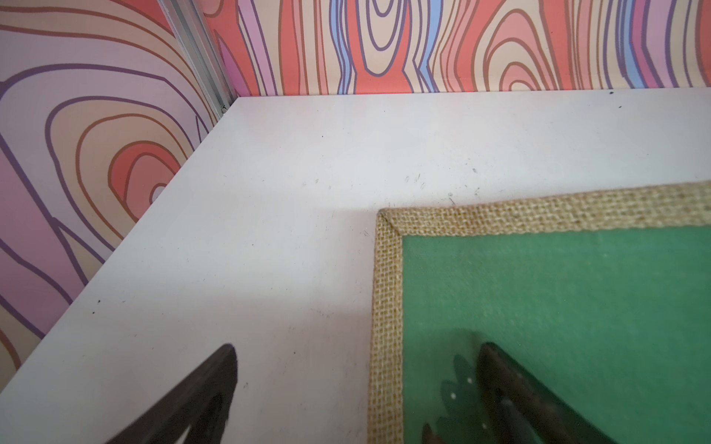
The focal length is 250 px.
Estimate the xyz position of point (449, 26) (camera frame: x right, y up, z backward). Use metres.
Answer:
(0.127, 0.245, -0.340)

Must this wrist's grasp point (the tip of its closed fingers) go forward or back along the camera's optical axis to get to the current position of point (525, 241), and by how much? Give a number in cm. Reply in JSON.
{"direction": "forward", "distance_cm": 1.9}

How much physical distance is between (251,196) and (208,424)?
202 millimetres

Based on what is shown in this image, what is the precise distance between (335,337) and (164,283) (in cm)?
14.7

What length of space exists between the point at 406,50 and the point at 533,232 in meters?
0.34

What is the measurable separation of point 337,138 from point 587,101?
32.1 cm

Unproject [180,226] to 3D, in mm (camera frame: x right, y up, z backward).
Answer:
(-168, -7, -237)

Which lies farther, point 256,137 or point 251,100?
point 251,100

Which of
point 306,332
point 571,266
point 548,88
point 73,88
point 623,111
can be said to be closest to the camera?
point 571,266

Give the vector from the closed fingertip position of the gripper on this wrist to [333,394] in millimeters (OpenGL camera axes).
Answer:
(-14, -47, -51)

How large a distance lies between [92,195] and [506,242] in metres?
0.38

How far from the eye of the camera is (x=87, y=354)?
0.17 meters

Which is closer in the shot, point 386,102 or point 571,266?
point 571,266

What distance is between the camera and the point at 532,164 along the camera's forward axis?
252 mm

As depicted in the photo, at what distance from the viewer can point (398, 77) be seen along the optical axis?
15.34 inches

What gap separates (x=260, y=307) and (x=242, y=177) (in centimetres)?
15.0

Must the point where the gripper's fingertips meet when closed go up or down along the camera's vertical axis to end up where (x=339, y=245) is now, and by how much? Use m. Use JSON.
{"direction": "up", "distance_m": 0.029}

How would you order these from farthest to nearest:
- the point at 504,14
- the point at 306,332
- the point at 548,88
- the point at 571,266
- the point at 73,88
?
the point at 548,88, the point at 504,14, the point at 73,88, the point at 306,332, the point at 571,266

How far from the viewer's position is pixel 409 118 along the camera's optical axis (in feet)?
1.07

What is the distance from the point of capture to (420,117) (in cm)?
32.3

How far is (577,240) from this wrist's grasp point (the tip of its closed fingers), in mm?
107

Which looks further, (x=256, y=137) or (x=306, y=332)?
(x=256, y=137)

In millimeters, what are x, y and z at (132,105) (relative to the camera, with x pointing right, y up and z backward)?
(-268, 126, -296)

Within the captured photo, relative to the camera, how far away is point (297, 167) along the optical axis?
27.8 centimetres

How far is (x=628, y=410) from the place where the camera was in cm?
8.6

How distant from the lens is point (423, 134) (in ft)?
0.98

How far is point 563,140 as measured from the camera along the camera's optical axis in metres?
0.27
